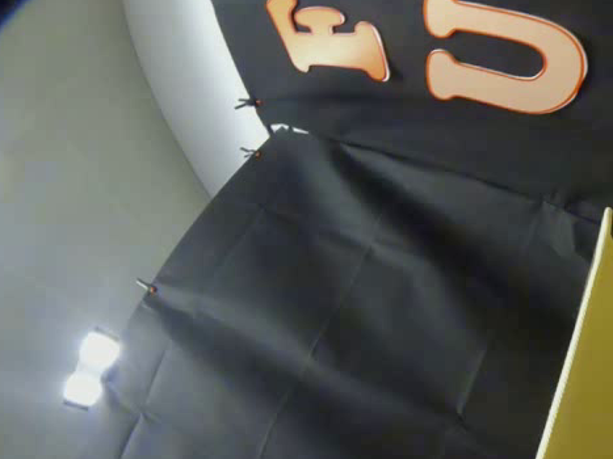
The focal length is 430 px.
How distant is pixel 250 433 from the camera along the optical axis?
874mm

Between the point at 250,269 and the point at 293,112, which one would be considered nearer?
the point at 250,269

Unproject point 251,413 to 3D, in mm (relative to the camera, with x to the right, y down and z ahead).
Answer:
(-160, 448, 904)

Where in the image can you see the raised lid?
(593, 377)

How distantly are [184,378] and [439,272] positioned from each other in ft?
2.353

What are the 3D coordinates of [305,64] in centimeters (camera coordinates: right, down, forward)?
(-5.6, -50.0, 110.5)

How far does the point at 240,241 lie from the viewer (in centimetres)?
126.2

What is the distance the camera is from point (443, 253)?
1022mm

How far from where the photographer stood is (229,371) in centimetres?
99.5

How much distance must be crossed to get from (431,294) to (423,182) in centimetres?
37.1

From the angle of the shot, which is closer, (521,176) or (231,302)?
(521,176)

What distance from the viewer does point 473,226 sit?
102.4cm

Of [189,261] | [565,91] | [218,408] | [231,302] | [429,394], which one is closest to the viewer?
[565,91]

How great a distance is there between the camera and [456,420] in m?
0.749

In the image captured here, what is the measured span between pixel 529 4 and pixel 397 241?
722 mm

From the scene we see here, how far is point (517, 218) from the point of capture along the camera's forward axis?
3.207 feet

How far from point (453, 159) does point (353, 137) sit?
1.147 feet

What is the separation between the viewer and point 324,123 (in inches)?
53.12
